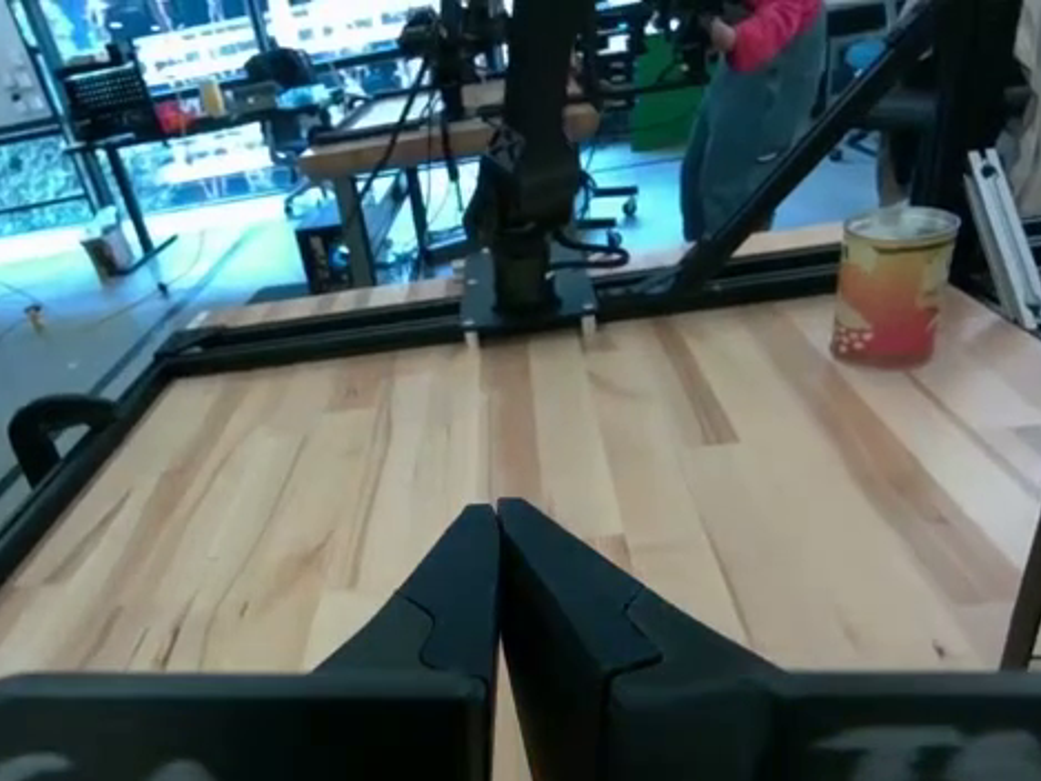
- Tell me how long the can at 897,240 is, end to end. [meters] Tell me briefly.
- I make the can at 897,240 about 0.108 m.
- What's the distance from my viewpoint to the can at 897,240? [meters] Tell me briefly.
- About 0.465 m from the camera.
